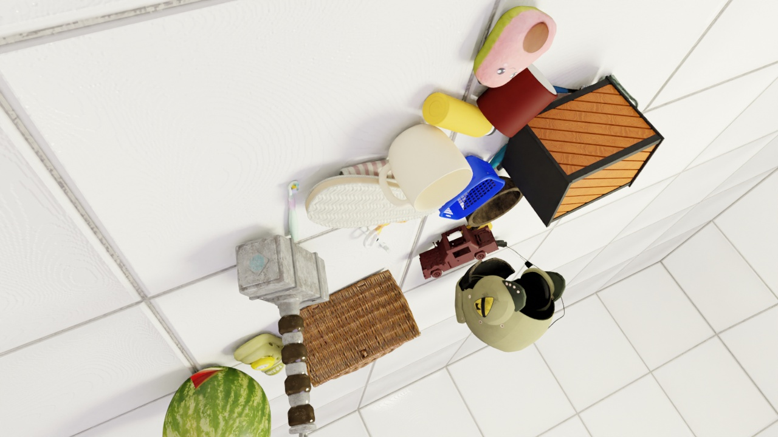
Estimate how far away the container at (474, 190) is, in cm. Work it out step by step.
Endpoints: (485, 161), (454, 220)
Real span ≈ 11.5 cm
Span in pixels = √((485 − 454)² + (220 − 161)²) = 67 px
Focal length ≈ 560 px
Distance from the camera = focal length × real span / span in pixels = 560 × 11.5 / 67 = 96.1 cm
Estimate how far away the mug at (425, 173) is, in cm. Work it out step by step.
Endpoints: (386, 198), (455, 144)
Real span ≈ 12.1 cm
Span in pixels = √((455 − 386)² + (198 − 144)²) = 88 px
Distance from the camera = focal length × real span / span in pixels = 560 × 12.1 / 88 = 77.0 cm
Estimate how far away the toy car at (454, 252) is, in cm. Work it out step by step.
Endpoints: (420, 263), (492, 233)
Real span ≈ 16.6 cm
Span in pixels = √((492 − 420)² + (263 − 233)²) = 78 px
Distance from the camera = focal length × real span / span in pixels = 560 × 16.6 / 78 = 119.2 cm
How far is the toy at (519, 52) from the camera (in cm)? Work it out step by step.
Endpoints: (475, 77), (548, 15)
Real span ≈ 11.8 cm
Span in pixels = √((548 − 475)² + (77 − 15)²) = 96 px
Distance from the camera = focal length × real span / span in pixels = 560 × 11.8 / 96 = 68.8 cm
